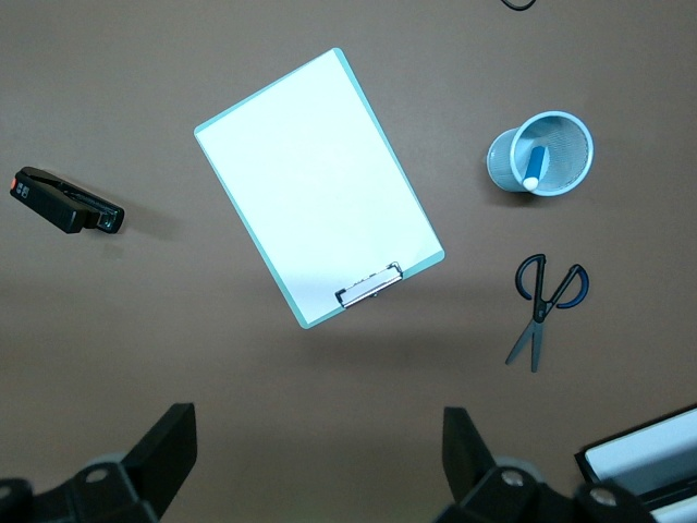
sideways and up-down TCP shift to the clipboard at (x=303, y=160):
left by 4.8 cm, then up by 14.9 cm
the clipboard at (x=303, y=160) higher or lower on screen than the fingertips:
higher
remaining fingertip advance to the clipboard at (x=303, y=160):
41.5 cm
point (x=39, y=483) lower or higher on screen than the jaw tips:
lower
